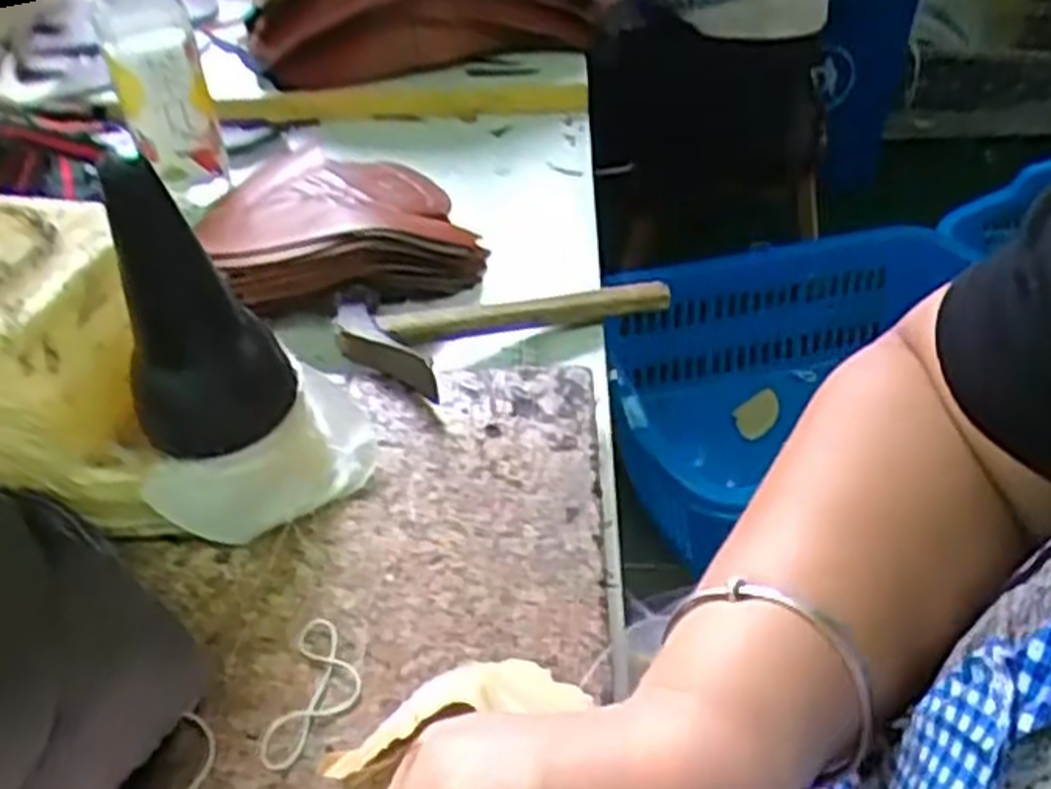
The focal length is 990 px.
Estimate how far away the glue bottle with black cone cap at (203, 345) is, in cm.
43.9
